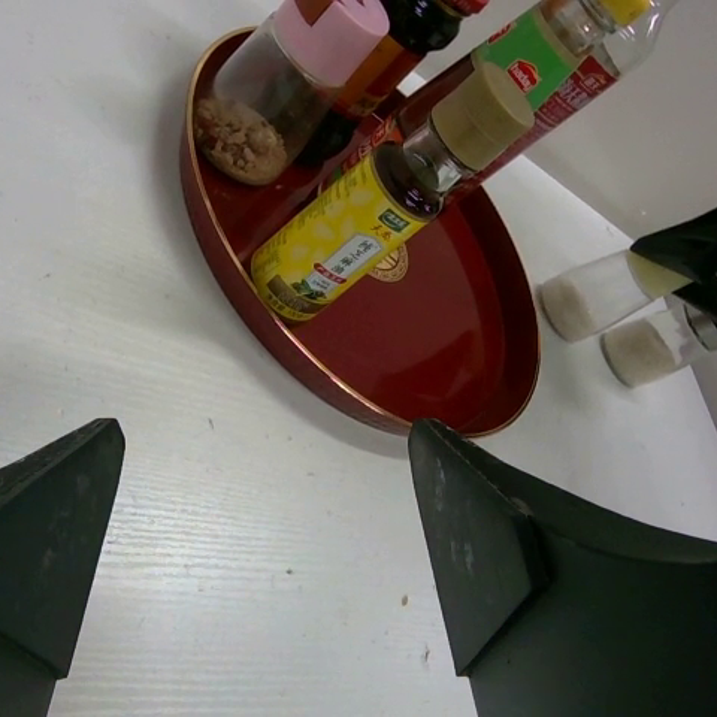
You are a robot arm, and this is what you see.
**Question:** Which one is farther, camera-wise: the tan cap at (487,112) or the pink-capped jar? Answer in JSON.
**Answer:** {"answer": "pink-capped jar"}

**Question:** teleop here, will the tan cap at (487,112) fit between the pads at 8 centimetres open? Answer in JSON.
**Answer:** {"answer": true}

